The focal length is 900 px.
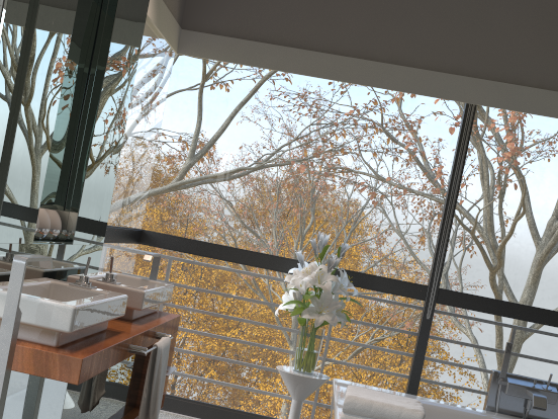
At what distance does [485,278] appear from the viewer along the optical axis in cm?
701

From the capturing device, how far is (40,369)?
8.82 feet

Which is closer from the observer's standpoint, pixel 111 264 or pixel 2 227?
pixel 2 227

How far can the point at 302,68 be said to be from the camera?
549 cm

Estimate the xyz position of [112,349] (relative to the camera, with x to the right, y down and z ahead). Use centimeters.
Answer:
(-58, 49, 308)

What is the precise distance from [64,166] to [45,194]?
15 centimetres

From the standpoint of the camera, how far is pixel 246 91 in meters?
7.81

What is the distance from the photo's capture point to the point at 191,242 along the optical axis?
552 cm

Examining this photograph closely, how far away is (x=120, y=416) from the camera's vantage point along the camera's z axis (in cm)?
370

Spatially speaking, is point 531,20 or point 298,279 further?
point 531,20

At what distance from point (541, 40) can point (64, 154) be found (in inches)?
117

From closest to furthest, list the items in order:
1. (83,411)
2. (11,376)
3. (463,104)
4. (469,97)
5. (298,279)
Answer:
(11,376) → (83,411) → (298,279) → (469,97) → (463,104)

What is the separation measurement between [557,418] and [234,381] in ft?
171

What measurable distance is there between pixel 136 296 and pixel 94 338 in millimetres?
650

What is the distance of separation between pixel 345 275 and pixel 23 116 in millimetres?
2420

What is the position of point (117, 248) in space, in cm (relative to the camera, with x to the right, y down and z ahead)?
(-146, 35, 804)

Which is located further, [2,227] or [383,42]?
[383,42]

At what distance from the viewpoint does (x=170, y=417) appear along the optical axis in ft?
17.5

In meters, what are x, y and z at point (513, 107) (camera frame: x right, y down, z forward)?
(1.36, -0.59, 5.41)

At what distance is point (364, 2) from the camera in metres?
5.50

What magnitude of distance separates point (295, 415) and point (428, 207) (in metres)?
18.7

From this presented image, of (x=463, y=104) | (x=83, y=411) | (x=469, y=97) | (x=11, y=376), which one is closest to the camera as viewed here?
(x=11, y=376)

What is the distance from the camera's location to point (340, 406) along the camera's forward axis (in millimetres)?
3993
